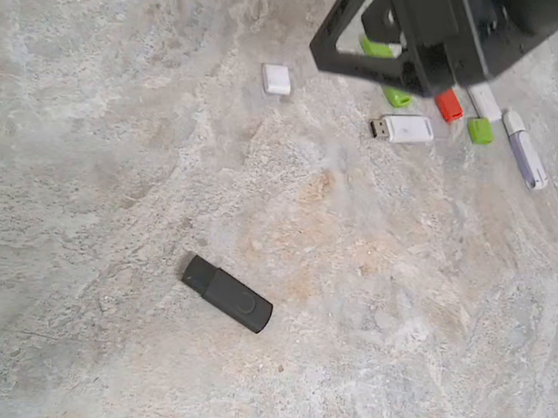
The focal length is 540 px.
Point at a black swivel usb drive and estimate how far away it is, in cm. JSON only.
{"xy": [228, 293], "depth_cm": 29.5}
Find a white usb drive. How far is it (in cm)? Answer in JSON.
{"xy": [404, 130], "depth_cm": 39.2}
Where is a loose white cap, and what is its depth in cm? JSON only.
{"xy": [276, 79], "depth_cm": 35.5}
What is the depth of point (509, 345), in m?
0.386
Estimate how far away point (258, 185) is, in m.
0.329
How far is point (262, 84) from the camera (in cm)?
35.2
